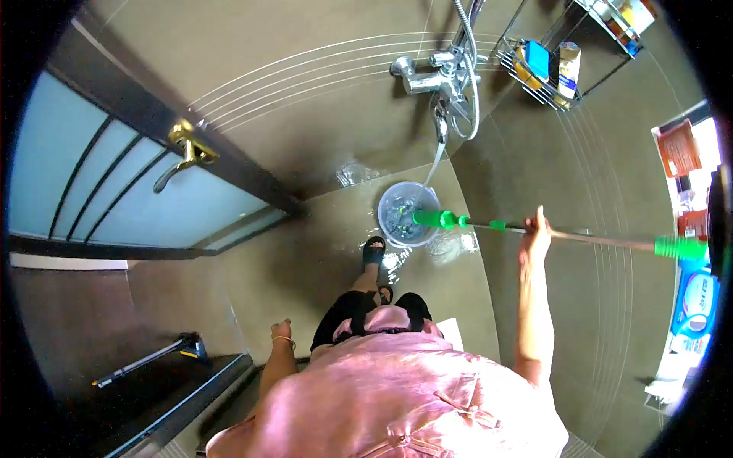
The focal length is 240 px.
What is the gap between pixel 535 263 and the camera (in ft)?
1.179

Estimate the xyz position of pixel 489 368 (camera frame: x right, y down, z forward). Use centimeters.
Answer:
(15.0, 17.8, 22.1)

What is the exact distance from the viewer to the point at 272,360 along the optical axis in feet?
1.373

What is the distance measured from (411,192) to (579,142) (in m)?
0.881

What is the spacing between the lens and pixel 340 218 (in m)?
1.339

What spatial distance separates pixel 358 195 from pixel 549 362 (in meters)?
1.209

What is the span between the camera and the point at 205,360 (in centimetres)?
108.8

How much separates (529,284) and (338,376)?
1.217 ft

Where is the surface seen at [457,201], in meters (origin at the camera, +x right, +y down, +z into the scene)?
(0.569, -0.142, 1.413)

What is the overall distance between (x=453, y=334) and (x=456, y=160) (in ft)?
3.444

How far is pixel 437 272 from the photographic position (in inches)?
51.88

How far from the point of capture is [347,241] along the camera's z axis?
1.274 metres

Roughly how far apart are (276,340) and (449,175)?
1.295 metres

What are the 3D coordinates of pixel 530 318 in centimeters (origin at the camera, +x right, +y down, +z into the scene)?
(30.0, 17.3, 32.9)

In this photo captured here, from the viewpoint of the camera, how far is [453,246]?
1.333 meters

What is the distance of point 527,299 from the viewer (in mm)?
349

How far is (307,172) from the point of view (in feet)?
3.225
